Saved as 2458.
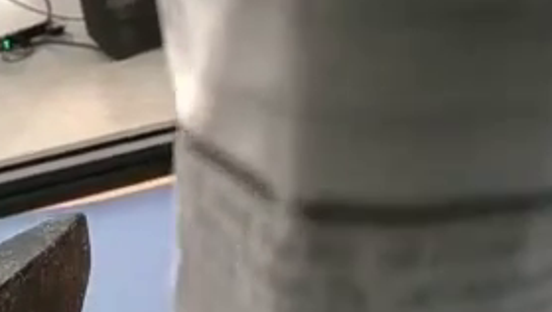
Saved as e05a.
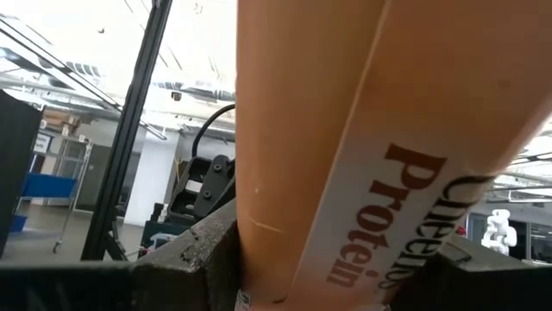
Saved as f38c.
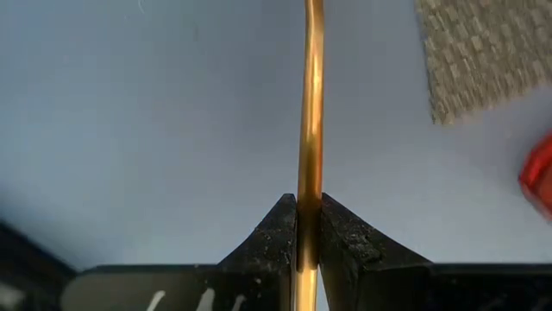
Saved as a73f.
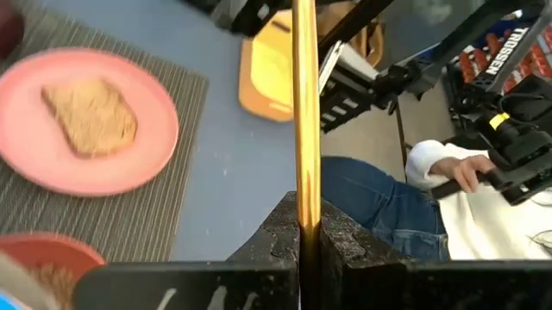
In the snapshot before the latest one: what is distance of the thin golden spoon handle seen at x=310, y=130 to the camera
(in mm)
88 mm
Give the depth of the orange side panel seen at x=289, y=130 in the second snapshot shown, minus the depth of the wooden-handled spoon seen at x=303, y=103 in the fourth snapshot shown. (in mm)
-27 mm
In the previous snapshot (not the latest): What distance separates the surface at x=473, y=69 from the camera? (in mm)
116 mm
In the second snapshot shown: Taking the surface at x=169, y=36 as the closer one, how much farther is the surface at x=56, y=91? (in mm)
718 mm
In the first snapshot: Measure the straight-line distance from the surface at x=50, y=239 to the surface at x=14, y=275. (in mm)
13 mm
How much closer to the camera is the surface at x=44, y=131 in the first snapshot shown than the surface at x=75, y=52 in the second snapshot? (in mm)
1539 mm
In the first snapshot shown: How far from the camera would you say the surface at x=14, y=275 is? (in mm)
85 mm
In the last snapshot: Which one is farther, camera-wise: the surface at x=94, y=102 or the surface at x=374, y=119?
the surface at x=374, y=119
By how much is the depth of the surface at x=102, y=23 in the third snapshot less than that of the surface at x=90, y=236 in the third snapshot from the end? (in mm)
522 mm
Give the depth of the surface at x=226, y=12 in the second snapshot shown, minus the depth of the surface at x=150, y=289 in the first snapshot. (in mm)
2704 mm
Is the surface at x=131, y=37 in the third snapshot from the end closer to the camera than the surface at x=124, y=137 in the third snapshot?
nope
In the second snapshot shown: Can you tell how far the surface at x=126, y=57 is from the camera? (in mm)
3535 mm
